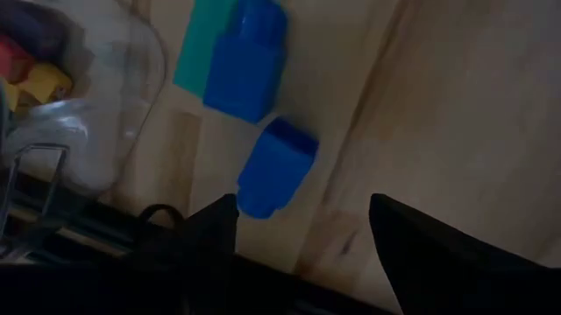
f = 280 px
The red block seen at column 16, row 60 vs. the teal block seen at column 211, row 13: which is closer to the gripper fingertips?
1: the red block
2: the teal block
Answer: 2: the teal block
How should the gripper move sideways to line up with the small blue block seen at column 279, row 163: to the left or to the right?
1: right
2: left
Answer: 2: left
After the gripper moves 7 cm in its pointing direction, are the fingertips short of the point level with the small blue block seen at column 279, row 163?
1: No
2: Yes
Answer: 1: No
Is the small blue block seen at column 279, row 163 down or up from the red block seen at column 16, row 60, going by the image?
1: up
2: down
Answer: 2: down
